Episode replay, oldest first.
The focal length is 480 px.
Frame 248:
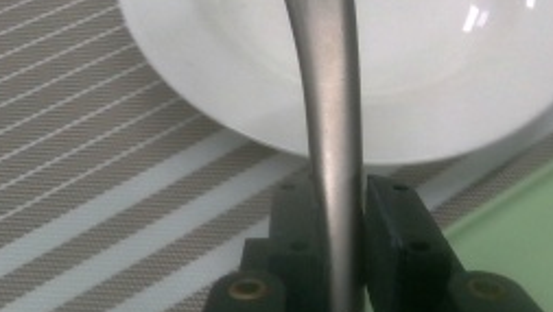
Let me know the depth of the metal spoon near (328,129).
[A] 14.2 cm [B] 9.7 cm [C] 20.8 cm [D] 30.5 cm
B
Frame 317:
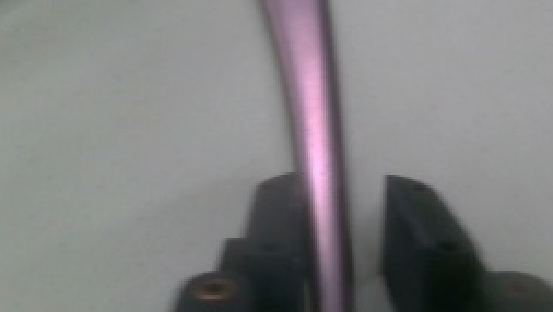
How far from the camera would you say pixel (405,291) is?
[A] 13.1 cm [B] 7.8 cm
B
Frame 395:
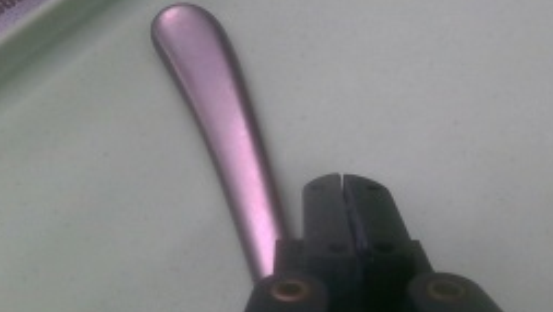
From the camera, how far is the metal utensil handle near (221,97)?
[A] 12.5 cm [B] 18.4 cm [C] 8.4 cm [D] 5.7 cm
A
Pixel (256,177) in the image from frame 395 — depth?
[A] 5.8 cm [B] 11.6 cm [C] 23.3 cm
B
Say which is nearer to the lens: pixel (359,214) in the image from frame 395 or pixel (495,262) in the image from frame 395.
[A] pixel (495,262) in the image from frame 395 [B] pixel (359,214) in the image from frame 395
B
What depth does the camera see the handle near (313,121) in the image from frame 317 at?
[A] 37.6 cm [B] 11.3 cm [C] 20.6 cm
B
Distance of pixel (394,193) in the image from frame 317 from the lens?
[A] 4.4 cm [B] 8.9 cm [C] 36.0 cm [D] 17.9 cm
B
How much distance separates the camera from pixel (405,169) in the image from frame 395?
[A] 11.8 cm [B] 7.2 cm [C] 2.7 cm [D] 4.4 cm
A
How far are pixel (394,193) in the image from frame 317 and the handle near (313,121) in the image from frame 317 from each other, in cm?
3.1 cm
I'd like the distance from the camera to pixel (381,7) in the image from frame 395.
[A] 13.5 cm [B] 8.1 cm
A
